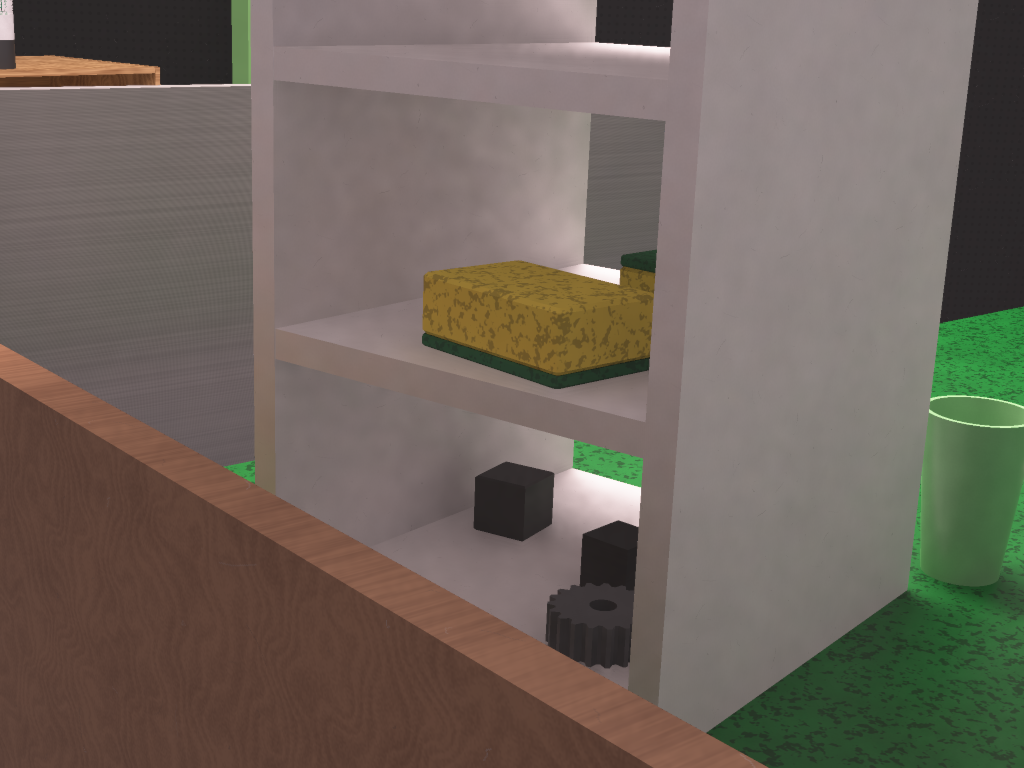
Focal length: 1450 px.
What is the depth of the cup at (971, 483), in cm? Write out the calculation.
Physical span ≈ 11.3 cm
Edges: (959, 584), (982, 397)
Apparent span = √((982 - 959)² + (584 - 397)²) = 188 px
Distance from the camera = focal length · physical span / apparent span = 1450 · 11.3 / 188 = 87.2 cm
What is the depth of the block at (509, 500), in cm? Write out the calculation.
Physical span ≈ 4.7 cm
Edges: (474, 499), (552, 503)
Apparent span = √((552 - 474)² + (503 - 499)²) = 78 px
Distance from the camera = focal length · physical span / apparent span = 1450 · 4.7 / 78 = 87.4 cm
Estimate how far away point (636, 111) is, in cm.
57.8
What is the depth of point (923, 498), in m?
0.85
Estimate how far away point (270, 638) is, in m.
0.43
